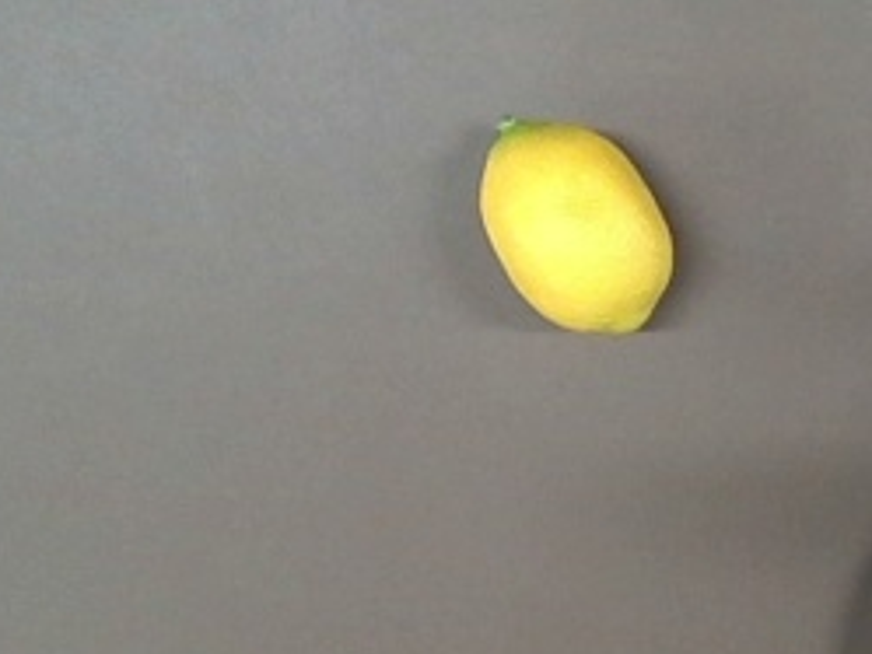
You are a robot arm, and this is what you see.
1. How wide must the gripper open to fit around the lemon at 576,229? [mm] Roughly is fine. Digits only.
62
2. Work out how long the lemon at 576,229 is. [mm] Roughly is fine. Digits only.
89
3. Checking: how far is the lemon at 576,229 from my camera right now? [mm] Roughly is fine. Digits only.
492
